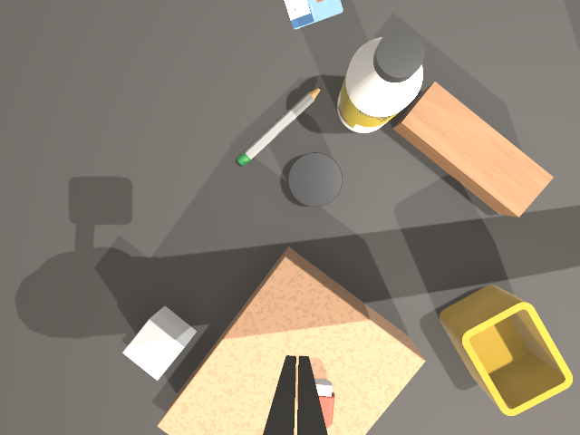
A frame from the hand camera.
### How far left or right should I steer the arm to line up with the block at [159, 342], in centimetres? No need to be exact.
14 cm left

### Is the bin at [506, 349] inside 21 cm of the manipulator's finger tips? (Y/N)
N

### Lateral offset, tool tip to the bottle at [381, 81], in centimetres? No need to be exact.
6 cm right

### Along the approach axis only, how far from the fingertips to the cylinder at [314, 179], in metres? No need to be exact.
0.25 m

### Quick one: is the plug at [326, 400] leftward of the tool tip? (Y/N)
N

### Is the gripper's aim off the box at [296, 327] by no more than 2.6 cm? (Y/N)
N

